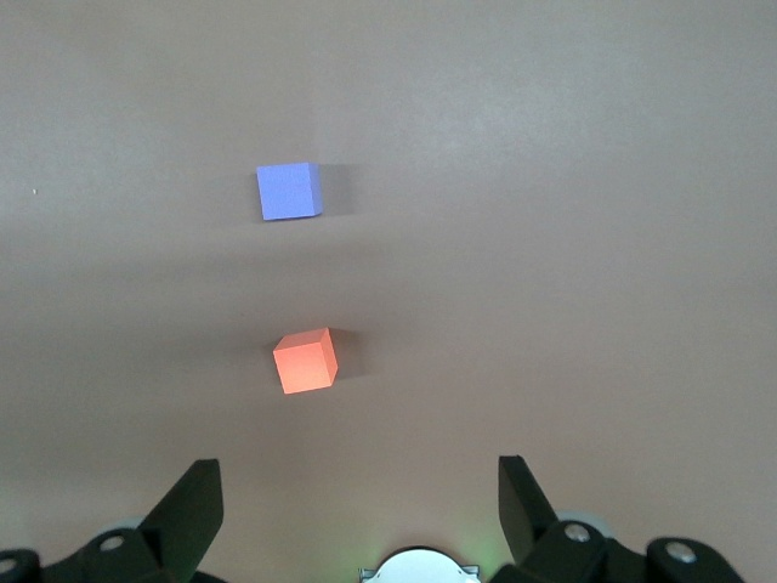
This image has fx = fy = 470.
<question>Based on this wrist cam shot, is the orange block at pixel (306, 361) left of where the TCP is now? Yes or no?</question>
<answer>yes</answer>
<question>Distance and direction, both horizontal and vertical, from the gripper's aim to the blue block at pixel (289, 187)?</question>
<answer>left by 4.0 in, then up by 5.3 in</answer>
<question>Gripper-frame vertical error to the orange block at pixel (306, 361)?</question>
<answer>down by 2.9 in</answer>
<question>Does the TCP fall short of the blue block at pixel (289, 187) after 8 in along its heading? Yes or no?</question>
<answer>yes</answer>
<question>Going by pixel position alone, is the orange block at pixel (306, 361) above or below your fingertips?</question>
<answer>above</answer>
